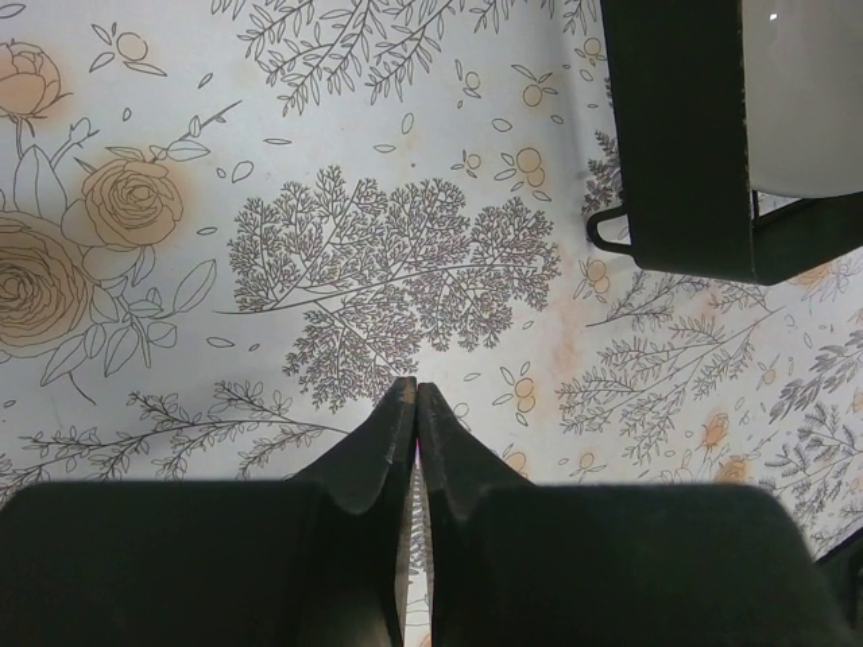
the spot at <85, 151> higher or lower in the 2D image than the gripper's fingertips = higher
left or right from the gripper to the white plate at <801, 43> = right
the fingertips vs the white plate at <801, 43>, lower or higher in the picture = lower
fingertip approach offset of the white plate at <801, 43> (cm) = 12
